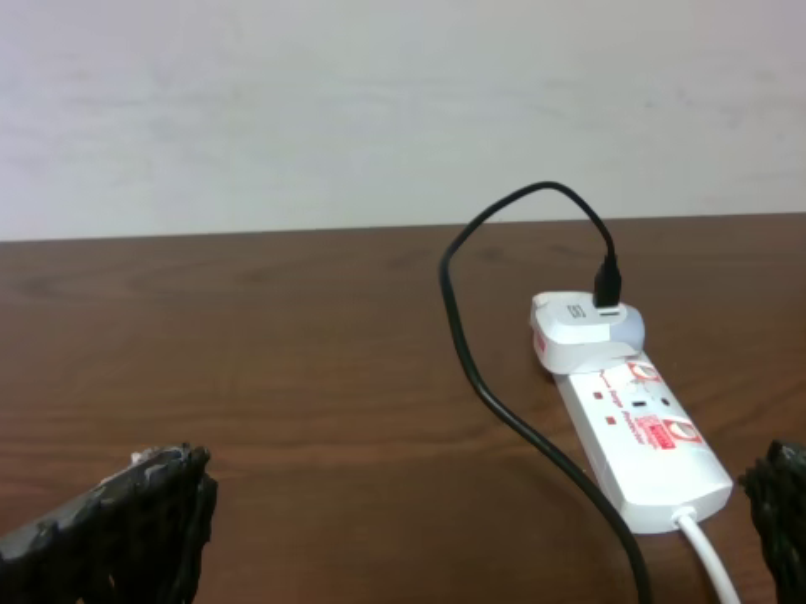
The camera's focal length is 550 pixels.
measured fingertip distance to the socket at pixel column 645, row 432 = 23 cm
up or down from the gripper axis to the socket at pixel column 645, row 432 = down
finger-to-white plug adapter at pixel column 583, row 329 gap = 26 cm
